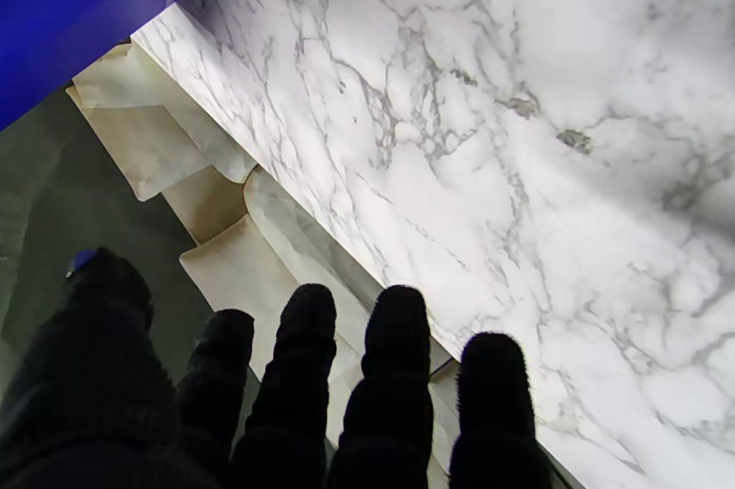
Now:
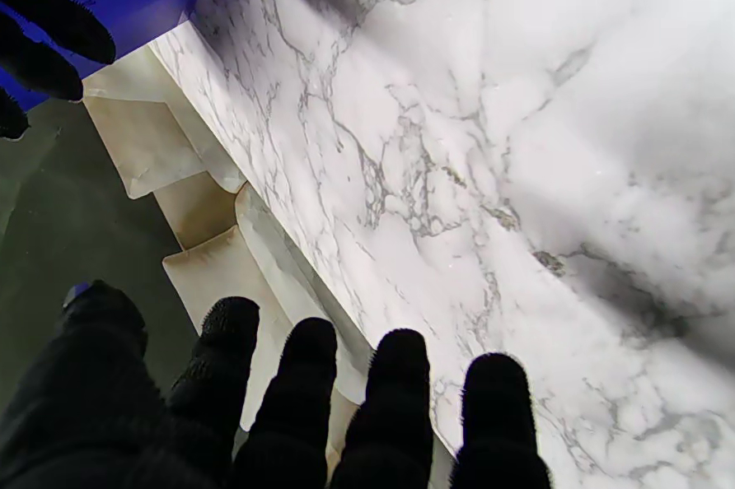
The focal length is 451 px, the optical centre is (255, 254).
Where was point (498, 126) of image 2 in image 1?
[502, 2]
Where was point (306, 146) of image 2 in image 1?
[307, 99]
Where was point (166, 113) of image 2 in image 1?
[165, 114]
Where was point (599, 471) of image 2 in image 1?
[658, 368]
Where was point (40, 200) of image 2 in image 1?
[53, 213]
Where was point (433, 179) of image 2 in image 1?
[442, 88]
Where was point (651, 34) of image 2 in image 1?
out of view
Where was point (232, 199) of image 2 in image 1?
[241, 189]
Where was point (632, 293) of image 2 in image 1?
[669, 145]
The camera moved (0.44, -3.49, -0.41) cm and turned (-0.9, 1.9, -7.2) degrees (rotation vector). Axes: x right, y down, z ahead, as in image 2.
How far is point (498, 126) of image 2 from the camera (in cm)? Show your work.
In image 1: (502, 2)
Lens distortion: small
Without the rotation = (502, 2) rotated by (0.9, -1.9, 7.2) degrees = (514, 29)
Shift in y = 29 − 126 = -97 px
Pixels from centre = 29 − 254 = -225 px
Depth = (focal length × move down − pixels from centre × move ahead) / shift = (451 × (-3.49) − (-225) × (-0.41)) / (-97) = (-1573.99 − 92.25) / (-97) = -1666.24 / (-97) = 17.2 cm
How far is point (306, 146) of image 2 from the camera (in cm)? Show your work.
In image 1: (307, 99)
Lens distortion: small
Without the rotation = (307, 99) rotated by (0.9, -1.9, 7.2) degrees = (312, 99)
Shift in y = 99 − 146 = -47 px
Pixels from centre = 99 − 254 = -155 px
Depth = (focal length × move down − pixels from centre × move ahead) / shift = (451 × (-3.49) − (-155) × (-0.41)) / (-47) = (-1573.99 − 63.55) / (-47) = -1637.54 / (-47) = 34.8 cm
